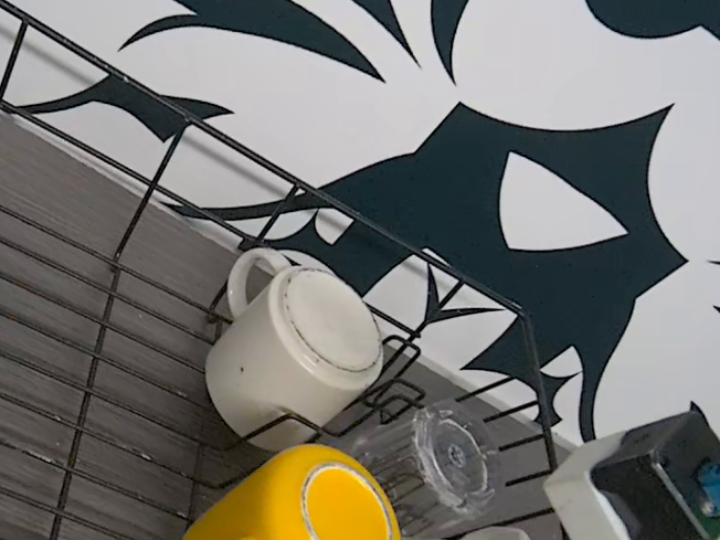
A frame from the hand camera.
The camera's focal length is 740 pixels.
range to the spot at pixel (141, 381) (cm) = 46
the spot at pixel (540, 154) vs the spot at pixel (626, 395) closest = spot at pixel (540, 154)
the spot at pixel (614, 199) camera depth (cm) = 65
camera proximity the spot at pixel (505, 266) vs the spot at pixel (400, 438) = spot at pixel (400, 438)
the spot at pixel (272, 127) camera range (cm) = 59
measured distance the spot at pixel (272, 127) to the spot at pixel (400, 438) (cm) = 27
